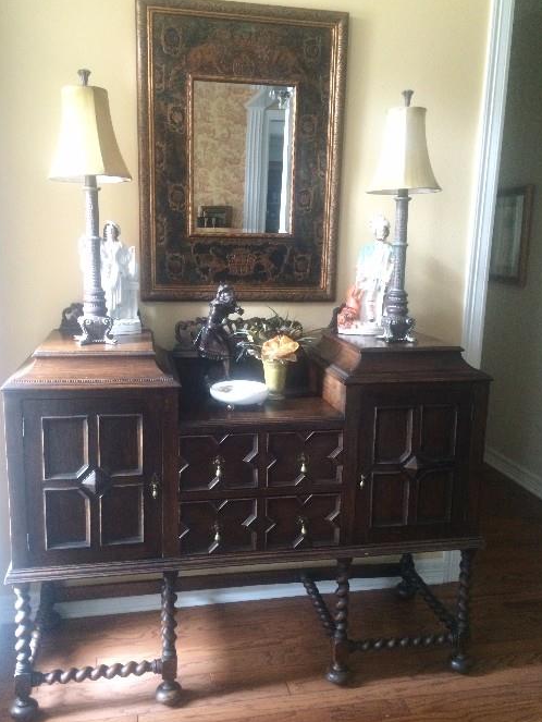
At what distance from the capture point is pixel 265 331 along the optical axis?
7.04 ft

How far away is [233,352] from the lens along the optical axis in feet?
6.75

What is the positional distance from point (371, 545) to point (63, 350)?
42.7 inches

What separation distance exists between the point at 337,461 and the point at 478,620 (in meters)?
1.03

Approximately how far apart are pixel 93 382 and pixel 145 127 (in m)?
0.91

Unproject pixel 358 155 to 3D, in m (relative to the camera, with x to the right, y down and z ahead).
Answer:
(0.31, -0.74, 2.23)

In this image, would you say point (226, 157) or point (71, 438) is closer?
point (71, 438)

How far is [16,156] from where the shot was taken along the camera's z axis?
1997mm

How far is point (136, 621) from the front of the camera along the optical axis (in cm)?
231

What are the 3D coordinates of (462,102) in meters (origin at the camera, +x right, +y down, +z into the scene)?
(0.70, -0.94, 2.28)

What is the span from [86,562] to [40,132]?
4.39ft

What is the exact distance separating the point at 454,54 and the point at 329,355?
3.91 feet

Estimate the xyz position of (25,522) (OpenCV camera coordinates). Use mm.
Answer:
(-668, 438, 1695)

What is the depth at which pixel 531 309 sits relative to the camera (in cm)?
356

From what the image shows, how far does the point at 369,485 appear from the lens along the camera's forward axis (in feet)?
6.22

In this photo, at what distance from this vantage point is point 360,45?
2.16 m

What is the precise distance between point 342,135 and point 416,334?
0.74 metres

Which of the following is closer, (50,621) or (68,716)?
(68,716)

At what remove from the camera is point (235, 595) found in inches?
96.5

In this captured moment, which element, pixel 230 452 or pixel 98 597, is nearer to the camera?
pixel 230 452

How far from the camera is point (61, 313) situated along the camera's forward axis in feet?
6.96
